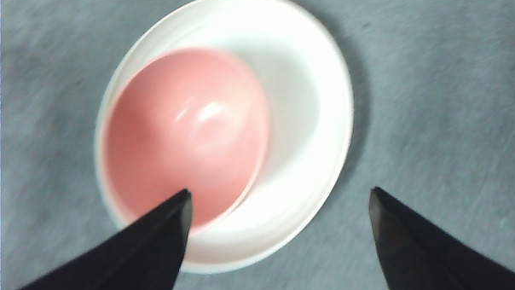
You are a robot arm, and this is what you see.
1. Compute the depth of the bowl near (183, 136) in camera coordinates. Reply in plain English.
Somewhere near 31.0 centimeters.
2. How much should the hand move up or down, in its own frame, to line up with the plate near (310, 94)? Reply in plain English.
You'd move 2.1 centimeters down.
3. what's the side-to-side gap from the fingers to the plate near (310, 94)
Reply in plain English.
Just about 2.3 centimeters right.
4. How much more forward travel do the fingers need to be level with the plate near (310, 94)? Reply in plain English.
The plate near (310, 94) is 16.6 centimeters ahead.
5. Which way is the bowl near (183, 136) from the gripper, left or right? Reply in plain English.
Left, that's it.
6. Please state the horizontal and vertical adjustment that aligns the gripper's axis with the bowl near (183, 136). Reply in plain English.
Move 7.8 centimeters left and 6.1 centimeters down.
